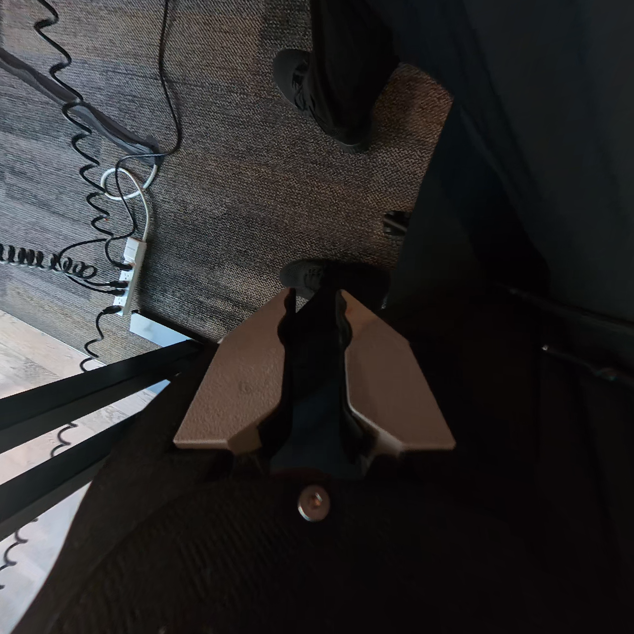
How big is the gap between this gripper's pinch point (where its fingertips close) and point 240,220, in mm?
696

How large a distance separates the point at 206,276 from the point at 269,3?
69.6 cm

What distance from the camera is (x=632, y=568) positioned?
0.303ft

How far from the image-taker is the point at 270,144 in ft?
2.29

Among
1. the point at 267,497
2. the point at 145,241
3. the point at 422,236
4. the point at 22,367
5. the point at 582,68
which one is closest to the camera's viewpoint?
the point at 267,497

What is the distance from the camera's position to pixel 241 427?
0.07 metres

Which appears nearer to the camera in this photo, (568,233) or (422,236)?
(568,233)

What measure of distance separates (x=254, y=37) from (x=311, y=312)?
80.2 centimetres

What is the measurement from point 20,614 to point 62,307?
122.3 centimetres

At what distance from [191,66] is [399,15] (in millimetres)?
832

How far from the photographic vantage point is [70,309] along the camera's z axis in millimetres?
1053

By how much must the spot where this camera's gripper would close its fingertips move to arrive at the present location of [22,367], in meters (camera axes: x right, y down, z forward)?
(-1.343, 0.246, 1.062)

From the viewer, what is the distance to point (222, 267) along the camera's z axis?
0.80m

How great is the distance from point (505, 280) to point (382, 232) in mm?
538

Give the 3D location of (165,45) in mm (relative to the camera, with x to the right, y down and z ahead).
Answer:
(-422, -755, 741)

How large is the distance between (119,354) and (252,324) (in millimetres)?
1157

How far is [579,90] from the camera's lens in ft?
0.29

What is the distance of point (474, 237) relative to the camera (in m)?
0.16

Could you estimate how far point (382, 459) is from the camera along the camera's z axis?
2.35 inches

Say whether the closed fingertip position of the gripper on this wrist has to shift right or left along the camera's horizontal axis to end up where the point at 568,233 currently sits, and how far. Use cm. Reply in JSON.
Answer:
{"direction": "right", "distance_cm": 10.2}

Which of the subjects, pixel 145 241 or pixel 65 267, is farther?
pixel 145 241

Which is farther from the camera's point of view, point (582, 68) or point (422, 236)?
point (422, 236)

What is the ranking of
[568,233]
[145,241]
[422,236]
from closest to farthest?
[568,233] → [422,236] → [145,241]

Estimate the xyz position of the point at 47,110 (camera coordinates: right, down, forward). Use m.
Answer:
(-0.934, -0.715, 0.921)

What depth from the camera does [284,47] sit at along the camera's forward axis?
64.8cm

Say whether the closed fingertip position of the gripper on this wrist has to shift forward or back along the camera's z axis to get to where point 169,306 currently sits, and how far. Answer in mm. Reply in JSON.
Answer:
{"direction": "forward", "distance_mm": 738}

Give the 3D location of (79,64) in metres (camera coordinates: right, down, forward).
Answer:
(-0.750, -0.798, 0.841)
